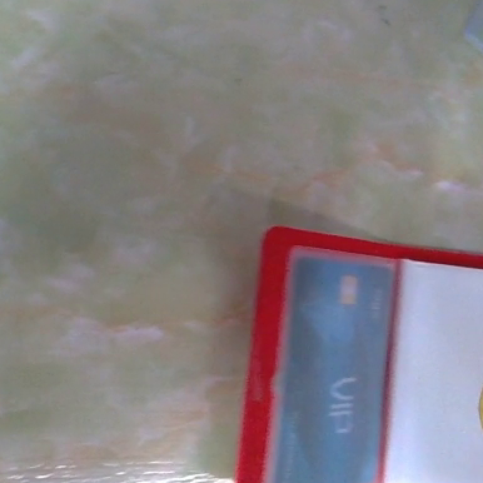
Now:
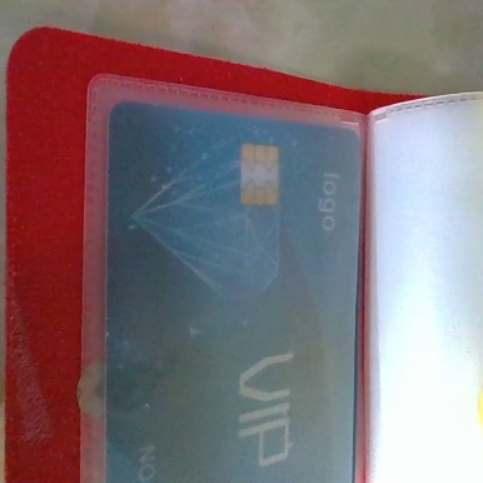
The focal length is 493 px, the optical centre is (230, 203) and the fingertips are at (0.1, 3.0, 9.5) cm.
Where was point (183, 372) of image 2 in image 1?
[311, 379]
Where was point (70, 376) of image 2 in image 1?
[271, 374]
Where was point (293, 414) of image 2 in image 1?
[353, 409]
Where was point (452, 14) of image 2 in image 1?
[445, 205]
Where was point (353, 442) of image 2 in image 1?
[379, 430]
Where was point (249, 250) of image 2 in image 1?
[342, 325]
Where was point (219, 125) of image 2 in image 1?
[335, 266]
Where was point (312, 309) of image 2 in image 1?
[363, 355]
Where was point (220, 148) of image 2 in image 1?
[335, 277]
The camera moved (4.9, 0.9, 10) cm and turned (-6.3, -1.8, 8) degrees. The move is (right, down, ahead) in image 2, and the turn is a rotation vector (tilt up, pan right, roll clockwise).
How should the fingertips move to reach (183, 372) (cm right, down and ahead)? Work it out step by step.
Match in image 1: (311, 379)
Lens distortion: small
Corrected for the turn = (311, 379) rotated by (6.3, 1.8, -8) degrees = (344, 307)
Parallax in x = 344 - 183 = 161 px
Pixels from centre = 344 - 230 = 114 px
Depth = (focal length * move right - pixels from centre * move ahead) / parallax = (493 * 4.9 - 114 * 10) / 161 = (2415.7 - 1140) / 161 = 1275.7 / 161 = 7.9 cm
Right of the camera = (x - centre x) * depth / focal length = (183 - 230) * 7.9 / 493 = -0.8 cm
Down from the camera = (y - centre y) * depth / focal length = (372 - 203) * 7.9 / 493 = 2.7 cm
From the fingertips = (right, down, depth) - fingertips = (-0.8, 2.7, 7.9) - (0.1, 3.0, 9.5) = (-0.9, -0.3, -1.6) cm
Would closing now pinch that exact spot? yes
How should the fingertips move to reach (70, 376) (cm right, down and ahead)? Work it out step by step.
Match in image 1: (271, 374)
Lens distortion: small
Corrected for the turn = (271, 374) rotated by (6.3, 1.8, -8) degrees = (304, 308)
Parallax in x = 304 - 70 = 234 px
Pixels from centre = 304 - 230 = 74 px
Depth = (focal length * move right - pixels from centre * move ahead) / parallax = (493 * 4.9 - 74 * 10) / 234 = (2415.7 - 740) / 234 = 1675.7 / 234 = 7.2 cm
Right of the camera = (x - centre x) * depth / focal length = (70 - 230) * 7.2 / 493 = -2.3 cm
Down from the camera = (y - centre y) * depth / focal length = (376 - 203) * 7.2 / 493 = 2.5 cm
From the fingertips = (right, down, depth) - fingertips = (-2.3, 2.5, 7.2) - (0.1, 3.0, 9.5) = (-2.4, -0.5, -2.3) cm
Would closing now pinch that exact spot? maybe
